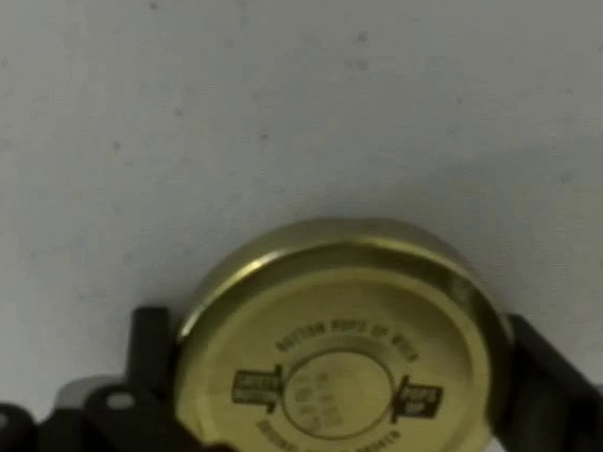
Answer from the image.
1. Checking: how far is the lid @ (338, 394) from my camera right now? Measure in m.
It's roughly 0.151 metres from the lens.
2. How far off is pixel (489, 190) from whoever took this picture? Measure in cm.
Approximately 15.9 centimetres.
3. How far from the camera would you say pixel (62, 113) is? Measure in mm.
Approximately 142 millimetres.
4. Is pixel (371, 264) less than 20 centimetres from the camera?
yes
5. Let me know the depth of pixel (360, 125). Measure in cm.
That's 15.1 centimetres.
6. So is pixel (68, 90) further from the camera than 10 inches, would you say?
no
